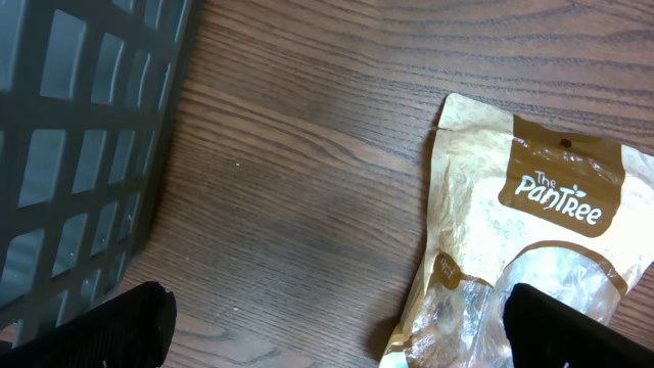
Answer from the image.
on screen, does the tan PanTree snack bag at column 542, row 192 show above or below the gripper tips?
above
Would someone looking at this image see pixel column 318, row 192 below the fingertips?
no
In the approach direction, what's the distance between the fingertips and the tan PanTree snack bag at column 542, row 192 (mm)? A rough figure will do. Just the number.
100
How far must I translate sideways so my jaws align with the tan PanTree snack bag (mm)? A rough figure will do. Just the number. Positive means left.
-126
